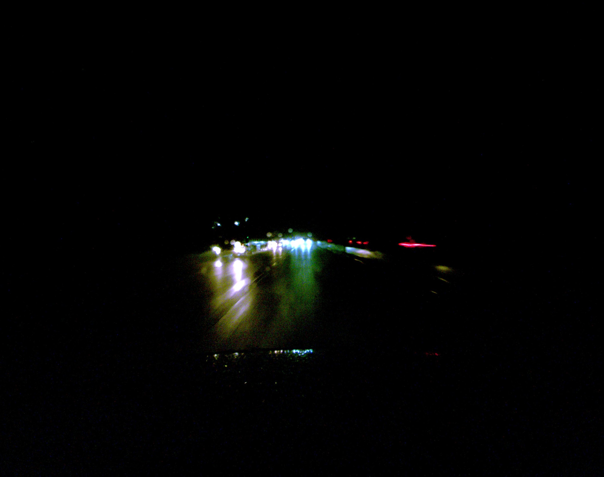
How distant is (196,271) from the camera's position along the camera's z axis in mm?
12138

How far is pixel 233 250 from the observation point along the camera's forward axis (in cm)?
2065

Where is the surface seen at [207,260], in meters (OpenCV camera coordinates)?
(-8.48, 1.75, 18.82)

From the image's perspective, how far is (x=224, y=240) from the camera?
20607 mm

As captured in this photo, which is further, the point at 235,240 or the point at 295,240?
the point at 295,240

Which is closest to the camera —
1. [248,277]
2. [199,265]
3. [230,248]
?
[248,277]

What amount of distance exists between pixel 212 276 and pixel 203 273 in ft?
4.68

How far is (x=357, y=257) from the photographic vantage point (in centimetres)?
1401

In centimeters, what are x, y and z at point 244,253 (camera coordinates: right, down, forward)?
(-609, 135, 2190)

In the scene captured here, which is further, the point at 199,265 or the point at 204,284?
the point at 199,265

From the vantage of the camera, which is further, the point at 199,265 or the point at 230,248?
the point at 230,248

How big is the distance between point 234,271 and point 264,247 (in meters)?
21.0

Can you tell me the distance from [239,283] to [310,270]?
3.85 metres

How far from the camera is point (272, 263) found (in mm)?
14767

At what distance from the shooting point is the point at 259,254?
23.8 m

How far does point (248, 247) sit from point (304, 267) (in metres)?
13.4

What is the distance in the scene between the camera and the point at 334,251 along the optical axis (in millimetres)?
24158

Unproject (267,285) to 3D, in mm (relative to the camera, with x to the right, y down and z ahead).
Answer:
(-1308, 1634, 7787)

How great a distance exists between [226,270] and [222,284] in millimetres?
3923

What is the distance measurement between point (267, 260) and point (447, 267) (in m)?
12.8

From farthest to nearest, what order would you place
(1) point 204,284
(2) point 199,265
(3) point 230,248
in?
1. (3) point 230,248
2. (2) point 199,265
3. (1) point 204,284

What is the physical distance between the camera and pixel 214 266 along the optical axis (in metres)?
14.4

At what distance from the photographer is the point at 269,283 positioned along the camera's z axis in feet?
26.6
